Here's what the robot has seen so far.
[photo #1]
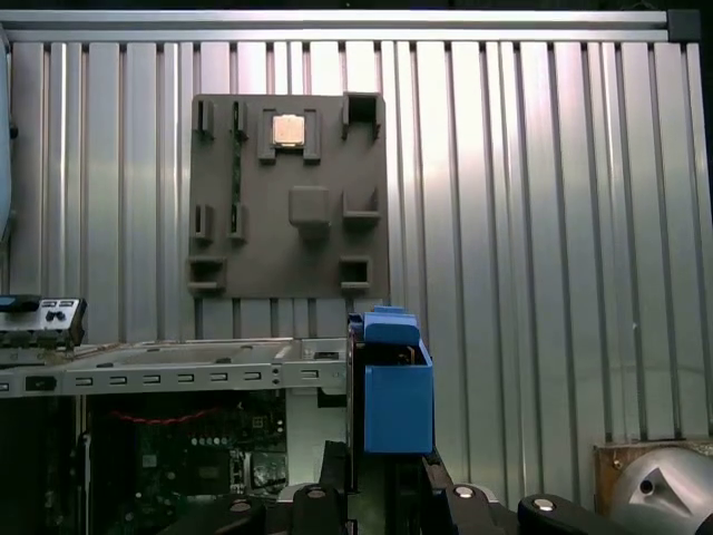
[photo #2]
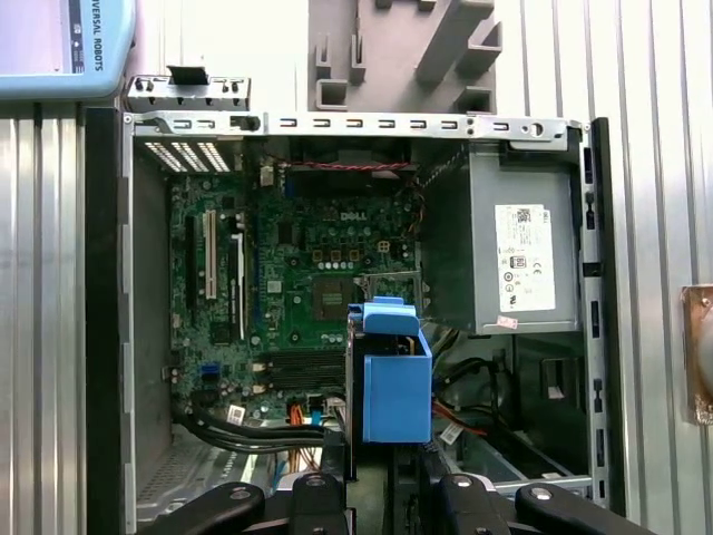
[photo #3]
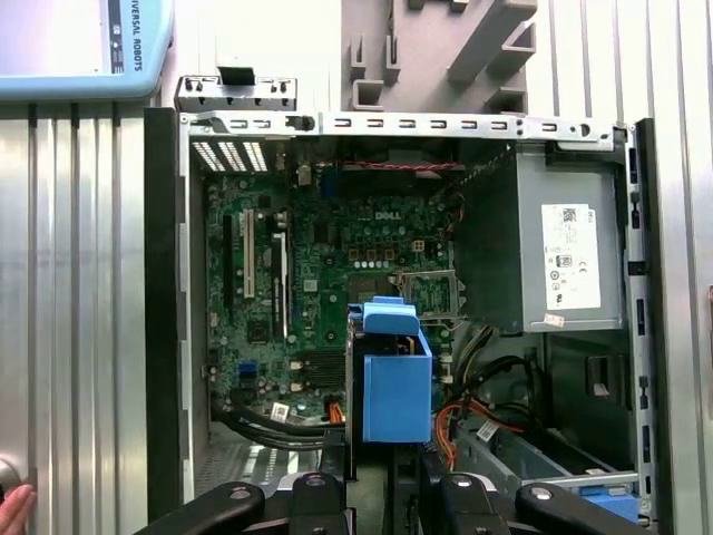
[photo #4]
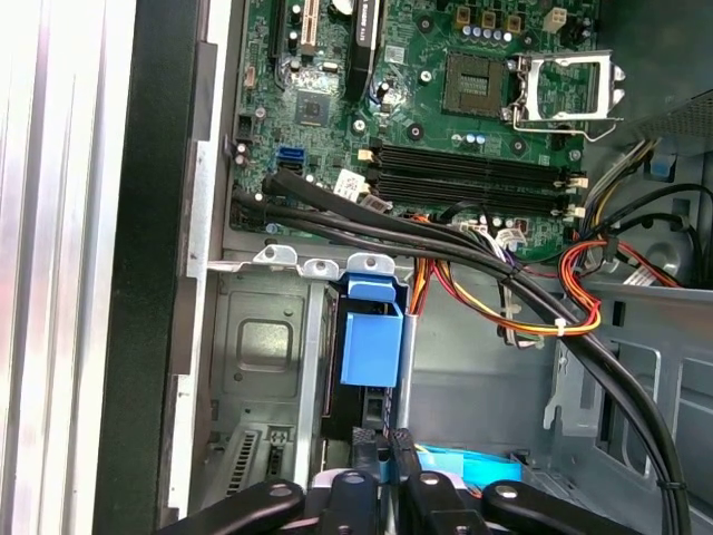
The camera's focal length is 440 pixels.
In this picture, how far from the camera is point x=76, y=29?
~0.292 metres
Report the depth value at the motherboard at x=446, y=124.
~0.305 metres
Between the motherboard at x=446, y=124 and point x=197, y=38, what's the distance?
~0.204 metres
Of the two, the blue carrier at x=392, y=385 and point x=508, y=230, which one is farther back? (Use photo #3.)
point x=508, y=230
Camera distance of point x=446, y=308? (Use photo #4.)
~0.328 metres
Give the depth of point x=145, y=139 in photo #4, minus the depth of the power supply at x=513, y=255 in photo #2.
-0.186 metres
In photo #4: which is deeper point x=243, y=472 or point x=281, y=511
point x=243, y=472
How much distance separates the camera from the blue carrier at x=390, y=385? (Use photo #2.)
~0.123 metres
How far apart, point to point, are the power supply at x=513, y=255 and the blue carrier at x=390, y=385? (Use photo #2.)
~0.227 metres
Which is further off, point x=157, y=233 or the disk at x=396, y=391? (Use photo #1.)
point x=157, y=233
